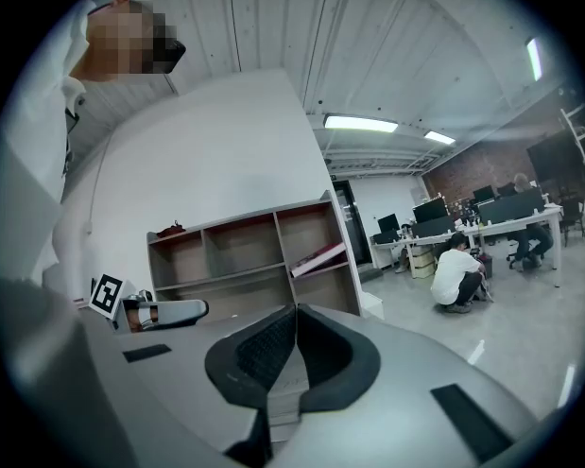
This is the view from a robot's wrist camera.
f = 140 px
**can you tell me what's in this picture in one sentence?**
a fisheye view of an office with black gripper jaws in front, a mostly empty grey shelf by a white wall, and people near desks with monitors on the right.

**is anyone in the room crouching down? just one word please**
yes

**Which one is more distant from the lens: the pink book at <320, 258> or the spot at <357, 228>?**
the spot at <357, 228>

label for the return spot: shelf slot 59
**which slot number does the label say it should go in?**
slot 59

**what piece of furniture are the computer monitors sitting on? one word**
desk

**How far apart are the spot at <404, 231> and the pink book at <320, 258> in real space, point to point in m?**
~2.86 metres

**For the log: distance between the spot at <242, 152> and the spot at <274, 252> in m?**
~0.60 metres

